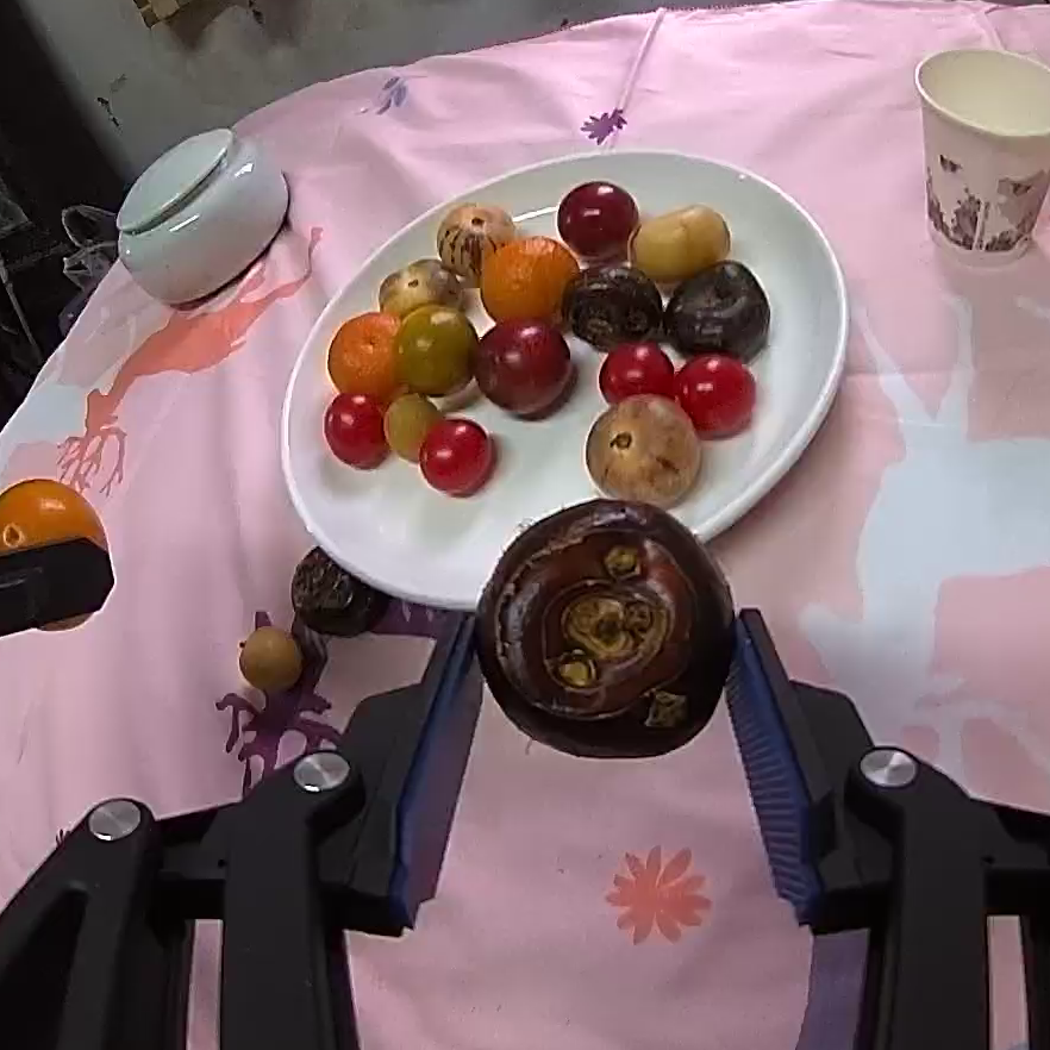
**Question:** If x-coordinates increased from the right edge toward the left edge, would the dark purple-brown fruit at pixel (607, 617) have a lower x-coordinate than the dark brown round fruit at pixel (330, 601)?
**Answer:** yes

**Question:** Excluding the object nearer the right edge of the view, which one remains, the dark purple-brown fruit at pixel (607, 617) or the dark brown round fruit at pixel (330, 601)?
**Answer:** the dark brown round fruit

